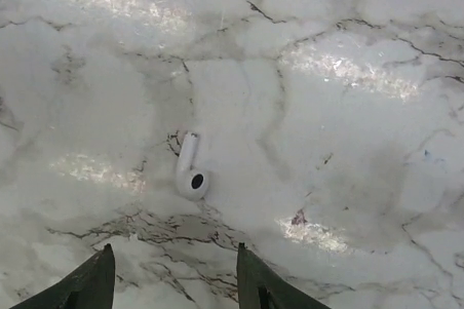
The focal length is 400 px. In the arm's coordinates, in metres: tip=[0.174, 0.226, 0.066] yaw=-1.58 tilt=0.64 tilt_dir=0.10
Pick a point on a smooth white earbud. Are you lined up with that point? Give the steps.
Smooth white earbud: at (192, 182)
Spot straight below the gripper: (188, 221)
Gap right in the image ≈ 0.003 m
Gap up in the image ≈ 0.021 m
Image right, in the arm's axes = (cos(yaw), sin(yaw)) = (cos(-1.58), sin(-1.58)) = (-0.009, -1.000)
Image up, in the arm's axes = (-sin(yaw), cos(yaw)) = (1.000, -0.009)
Move = gap right × image right + gap up × image up = 0.003 × (-0.009, -1.000) + 0.021 × (1.000, -0.009) = (0.021, -0.003) m
Target = tip + move = (0.174, 0.226) + (0.021, -0.003) = (0.195, 0.223) m
Distance to move = √(0.021² + (-0.003)²) = 0.021 m
Lined up (within 0.02 m)? 0.021 ≥ 0.02, so no
